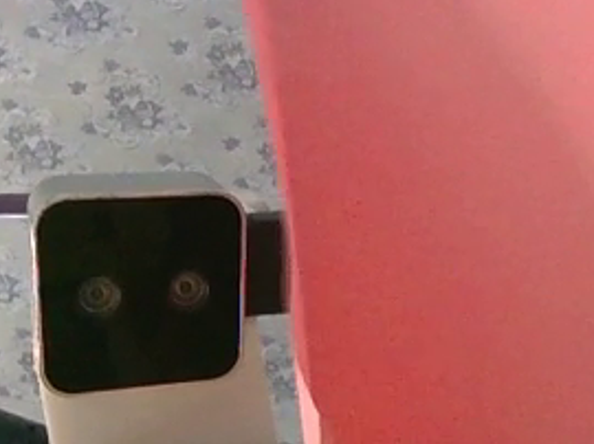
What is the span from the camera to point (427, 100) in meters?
0.101

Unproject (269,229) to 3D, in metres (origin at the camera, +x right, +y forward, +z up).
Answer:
(-0.006, 0.183, -0.002)

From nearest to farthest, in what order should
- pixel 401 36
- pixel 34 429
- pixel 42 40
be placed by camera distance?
1. pixel 401 36
2. pixel 34 429
3. pixel 42 40

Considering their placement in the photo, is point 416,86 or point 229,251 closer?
point 416,86

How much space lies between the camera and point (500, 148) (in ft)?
0.333

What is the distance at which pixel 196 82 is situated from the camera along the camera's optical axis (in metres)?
0.683

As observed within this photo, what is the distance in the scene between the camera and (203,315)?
18.0cm

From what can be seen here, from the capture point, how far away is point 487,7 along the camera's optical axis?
0.099m

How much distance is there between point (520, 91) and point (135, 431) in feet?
0.381

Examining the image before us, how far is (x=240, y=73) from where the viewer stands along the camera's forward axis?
26.99 inches

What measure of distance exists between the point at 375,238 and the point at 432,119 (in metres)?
0.015

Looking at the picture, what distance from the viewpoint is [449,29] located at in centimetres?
9.9

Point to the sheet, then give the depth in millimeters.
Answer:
[509, 218], 103 millimeters

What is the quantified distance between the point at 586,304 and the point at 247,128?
23.46 inches

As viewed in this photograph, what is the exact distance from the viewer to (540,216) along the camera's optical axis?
0.103m

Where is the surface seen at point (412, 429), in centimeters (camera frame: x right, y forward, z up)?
(1.4, 10.6, -2.6)

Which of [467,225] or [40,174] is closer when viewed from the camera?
[467,225]

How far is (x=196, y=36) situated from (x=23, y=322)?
267 millimetres
